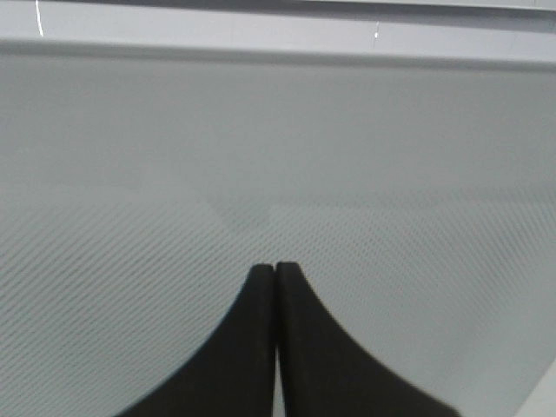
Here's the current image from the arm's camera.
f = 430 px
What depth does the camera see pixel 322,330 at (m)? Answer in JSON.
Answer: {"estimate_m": 0.083}
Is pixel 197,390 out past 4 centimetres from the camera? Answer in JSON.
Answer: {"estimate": true}
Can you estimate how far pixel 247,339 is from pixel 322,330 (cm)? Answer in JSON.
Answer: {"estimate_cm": 1.5}
